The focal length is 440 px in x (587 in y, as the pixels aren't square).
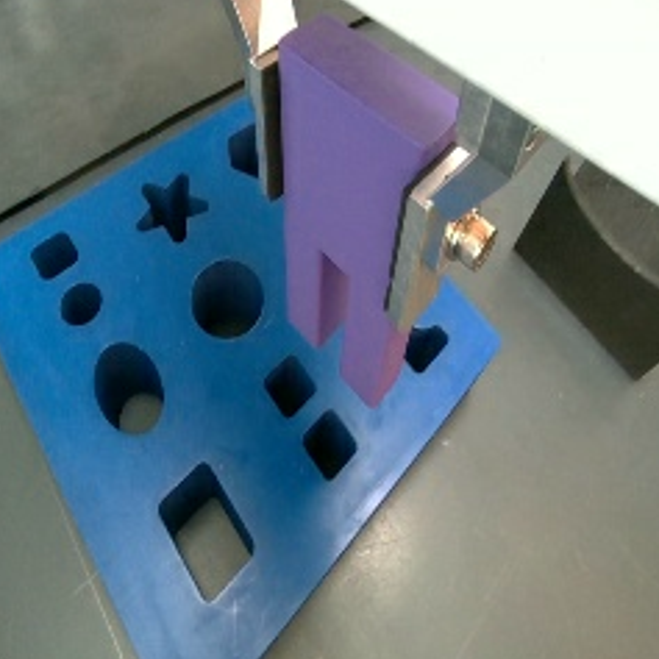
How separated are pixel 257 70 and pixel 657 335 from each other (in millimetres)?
316

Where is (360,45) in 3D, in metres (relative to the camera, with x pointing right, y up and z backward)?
(0.009, 0.064, -0.130)

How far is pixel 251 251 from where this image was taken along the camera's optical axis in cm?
27.2

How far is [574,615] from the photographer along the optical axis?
0.26 metres

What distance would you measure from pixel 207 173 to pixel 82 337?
0.377 feet

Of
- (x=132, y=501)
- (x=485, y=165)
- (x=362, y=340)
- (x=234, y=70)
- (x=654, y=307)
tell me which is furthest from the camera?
(x=234, y=70)

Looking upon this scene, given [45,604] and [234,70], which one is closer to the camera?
[45,604]

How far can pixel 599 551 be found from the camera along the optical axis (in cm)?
28.0

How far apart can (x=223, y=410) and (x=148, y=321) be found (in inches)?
2.38

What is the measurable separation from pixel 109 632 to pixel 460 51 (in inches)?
10.05

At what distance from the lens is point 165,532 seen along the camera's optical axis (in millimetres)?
202

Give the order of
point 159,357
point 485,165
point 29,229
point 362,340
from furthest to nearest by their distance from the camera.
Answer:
point 29,229
point 159,357
point 362,340
point 485,165

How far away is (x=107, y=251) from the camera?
0.26 metres

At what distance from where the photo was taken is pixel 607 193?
385 millimetres

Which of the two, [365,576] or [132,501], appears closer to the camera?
[132,501]

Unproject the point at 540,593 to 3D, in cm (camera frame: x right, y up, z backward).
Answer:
(12.6, -11.9, -26.4)

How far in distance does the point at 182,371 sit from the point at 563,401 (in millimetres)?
265

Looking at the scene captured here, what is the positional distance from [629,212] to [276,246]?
0.31 m

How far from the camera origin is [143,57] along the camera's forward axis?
350 millimetres

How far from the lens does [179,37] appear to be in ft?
1.20

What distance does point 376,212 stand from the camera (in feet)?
0.43

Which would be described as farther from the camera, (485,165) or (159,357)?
(159,357)

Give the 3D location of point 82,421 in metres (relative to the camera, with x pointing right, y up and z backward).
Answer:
(-0.126, -0.035, -0.216)
